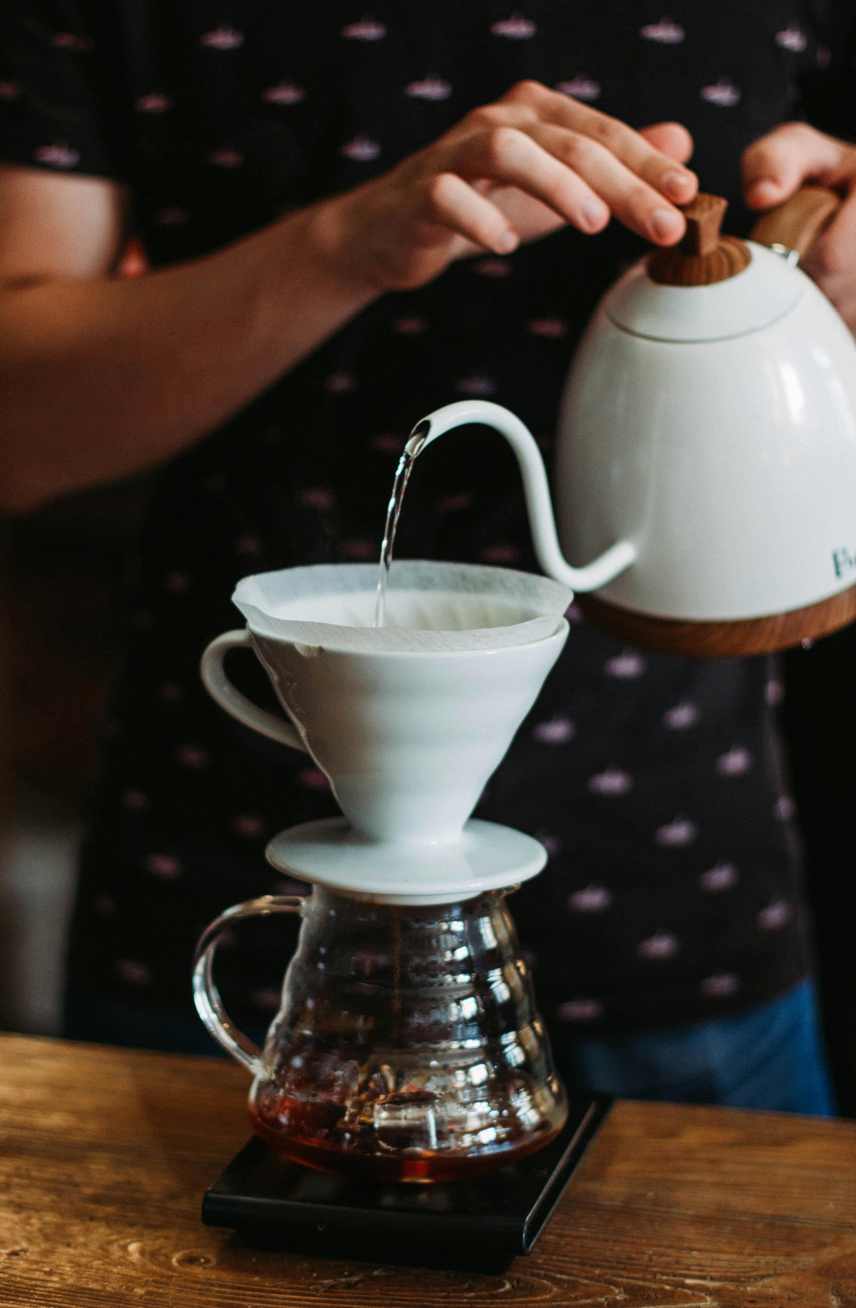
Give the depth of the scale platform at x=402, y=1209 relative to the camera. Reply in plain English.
The distance from the camera to the scale platform at x=402, y=1209 is 68.2 centimetres.
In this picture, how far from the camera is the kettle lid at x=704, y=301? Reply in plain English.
The kettle lid at x=704, y=301 sits 73.7 centimetres from the camera.
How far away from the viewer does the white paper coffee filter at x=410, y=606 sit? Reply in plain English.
The white paper coffee filter at x=410, y=606 sits 74.3 centimetres from the camera.
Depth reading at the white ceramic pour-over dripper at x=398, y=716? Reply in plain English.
The range from the camera to the white ceramic pour-over dripper at x=398, y=716 is 66.1 centimetres.
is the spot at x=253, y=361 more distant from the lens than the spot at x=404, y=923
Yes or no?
Yes
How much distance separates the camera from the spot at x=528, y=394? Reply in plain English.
The distance from the camera to the spot at x=528, y=394 is 94.1 centimetres.
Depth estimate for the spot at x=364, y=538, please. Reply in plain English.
Seen from the camera, the spot at x=364, y=538 lies at a depth of 95.4 centimetres.
